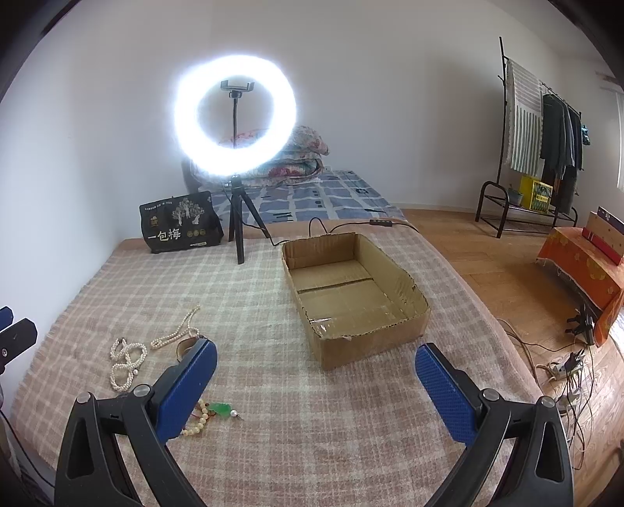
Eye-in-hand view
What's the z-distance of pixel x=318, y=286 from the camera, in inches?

17.4 in

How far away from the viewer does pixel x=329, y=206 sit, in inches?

35.7 in

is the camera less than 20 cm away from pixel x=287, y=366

no

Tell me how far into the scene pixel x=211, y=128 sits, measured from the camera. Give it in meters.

1.387 m

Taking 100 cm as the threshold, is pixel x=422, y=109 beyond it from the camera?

yes

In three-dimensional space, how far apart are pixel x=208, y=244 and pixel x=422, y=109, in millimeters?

1786 mm

